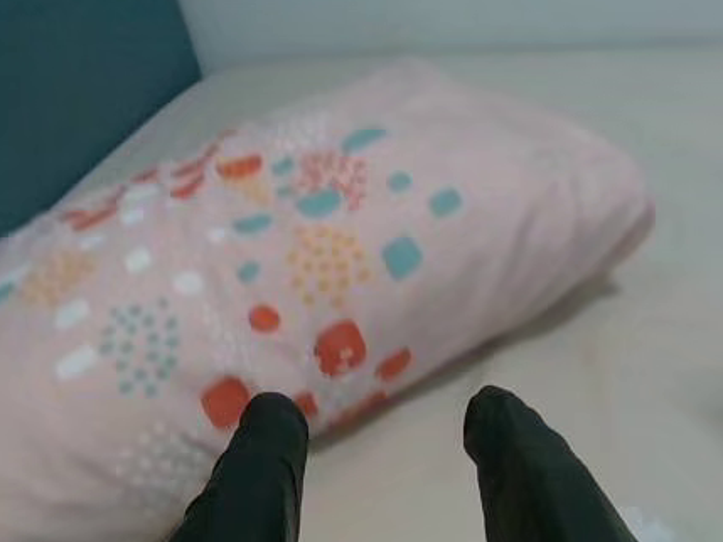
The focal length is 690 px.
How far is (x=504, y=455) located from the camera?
0.09 meters

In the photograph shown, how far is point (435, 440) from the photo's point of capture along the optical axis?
46.2cm

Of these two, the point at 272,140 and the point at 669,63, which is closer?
the point at 272,140

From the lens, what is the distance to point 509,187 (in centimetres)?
46.3

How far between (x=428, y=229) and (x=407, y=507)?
17.7cm

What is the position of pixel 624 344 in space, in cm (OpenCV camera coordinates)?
(19.2, 5.4, 50.4)

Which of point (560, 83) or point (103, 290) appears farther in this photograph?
point (560, 83)

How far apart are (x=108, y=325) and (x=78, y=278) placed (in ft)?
0.17

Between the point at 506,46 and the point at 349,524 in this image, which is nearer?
the point at 349,524

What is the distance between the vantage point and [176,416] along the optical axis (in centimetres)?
38.9

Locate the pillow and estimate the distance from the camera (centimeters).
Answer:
(198, 318), 40.9 centimeters

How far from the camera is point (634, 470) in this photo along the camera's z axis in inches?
16.45

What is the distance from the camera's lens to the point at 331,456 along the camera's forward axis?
0.46 m

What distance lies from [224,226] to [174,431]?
139 mm

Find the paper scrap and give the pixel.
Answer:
(653, 541)

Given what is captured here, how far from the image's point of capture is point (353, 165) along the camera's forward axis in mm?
480

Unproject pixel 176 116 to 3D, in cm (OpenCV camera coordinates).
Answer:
(-27.7, -22.9, 103.1)

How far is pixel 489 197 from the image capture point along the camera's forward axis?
45.7cm

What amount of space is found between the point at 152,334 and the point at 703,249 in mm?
443
